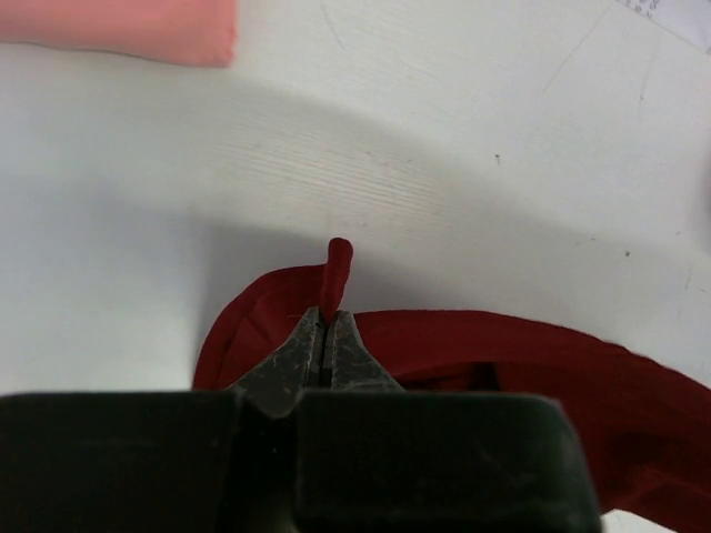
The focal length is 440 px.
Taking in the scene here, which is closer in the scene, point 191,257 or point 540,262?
point 191,257

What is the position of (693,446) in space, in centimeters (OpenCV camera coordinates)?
(26.3, 13.4, 32.8)

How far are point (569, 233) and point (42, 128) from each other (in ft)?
1.525

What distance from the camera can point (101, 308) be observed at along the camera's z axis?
33.1 centimetres

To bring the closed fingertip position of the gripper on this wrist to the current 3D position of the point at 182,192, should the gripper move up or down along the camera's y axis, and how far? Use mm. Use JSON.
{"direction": "up", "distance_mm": 76}

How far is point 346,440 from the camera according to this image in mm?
33

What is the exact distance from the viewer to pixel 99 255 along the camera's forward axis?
0.321m

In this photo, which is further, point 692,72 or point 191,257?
point 692,72

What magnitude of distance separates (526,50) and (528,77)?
2.2 centimetres

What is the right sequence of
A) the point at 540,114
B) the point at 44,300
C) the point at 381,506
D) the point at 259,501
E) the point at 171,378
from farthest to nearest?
the point at 540,114
the point at 171,378
the point at 44,300
the point at 259,501
the point at 381,506

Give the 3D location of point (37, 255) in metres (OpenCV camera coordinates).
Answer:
(-0.222, -0.011, 0.309)

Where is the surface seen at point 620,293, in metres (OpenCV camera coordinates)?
(0.309, 0.026, 0.489)

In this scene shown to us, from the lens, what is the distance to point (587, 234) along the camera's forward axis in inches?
17.86

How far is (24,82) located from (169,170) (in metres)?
0.101

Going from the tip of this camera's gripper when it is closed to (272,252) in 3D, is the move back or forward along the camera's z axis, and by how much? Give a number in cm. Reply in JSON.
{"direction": "forward", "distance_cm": 21.1}

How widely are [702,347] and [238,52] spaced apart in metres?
0.641

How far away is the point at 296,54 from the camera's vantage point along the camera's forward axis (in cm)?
32.8

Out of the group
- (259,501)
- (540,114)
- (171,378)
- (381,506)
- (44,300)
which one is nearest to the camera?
(381,506)

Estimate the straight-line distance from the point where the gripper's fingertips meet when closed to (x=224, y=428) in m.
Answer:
0.111

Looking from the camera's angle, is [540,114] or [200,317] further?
[540,114]

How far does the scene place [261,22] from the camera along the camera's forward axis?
31.5cm

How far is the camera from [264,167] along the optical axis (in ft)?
1.120

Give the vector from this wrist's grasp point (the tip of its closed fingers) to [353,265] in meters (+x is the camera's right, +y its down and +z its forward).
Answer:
(0.011, -0.021, 0.235)

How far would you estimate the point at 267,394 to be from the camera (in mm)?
78

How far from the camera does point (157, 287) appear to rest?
1.113 ft

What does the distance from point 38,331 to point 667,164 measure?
24.07 inches

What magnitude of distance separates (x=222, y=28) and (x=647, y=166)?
0.436 meters
